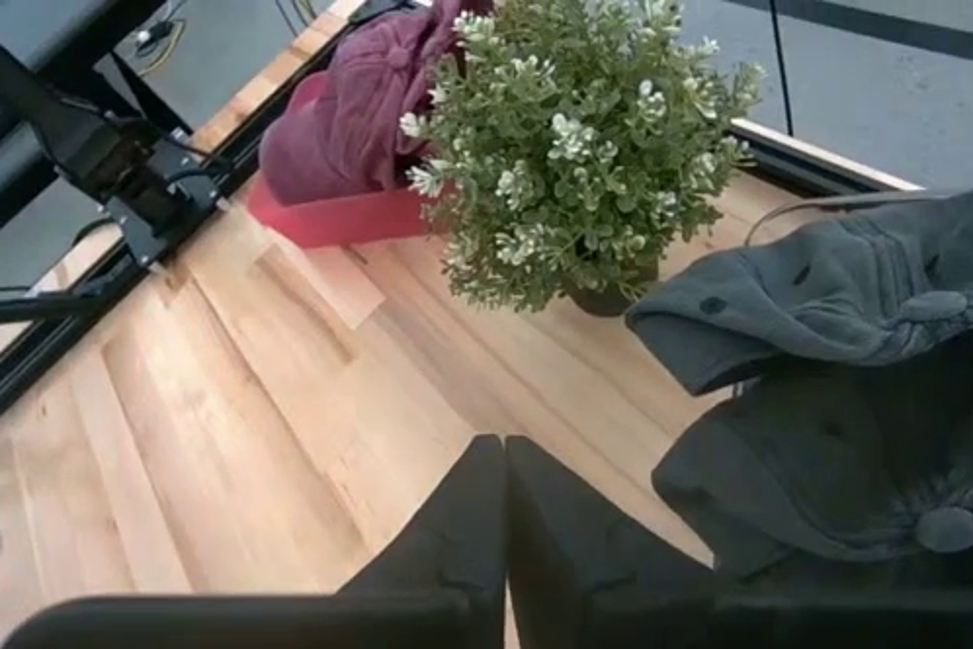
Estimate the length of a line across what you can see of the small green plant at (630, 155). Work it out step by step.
Real span ≈ 16.3 cm
Edges: (430, 155), (745, 155)
Span in the image = 745 - 430 = 315 px
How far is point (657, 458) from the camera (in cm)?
39.7
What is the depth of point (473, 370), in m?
0.49
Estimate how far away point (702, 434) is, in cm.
25.6
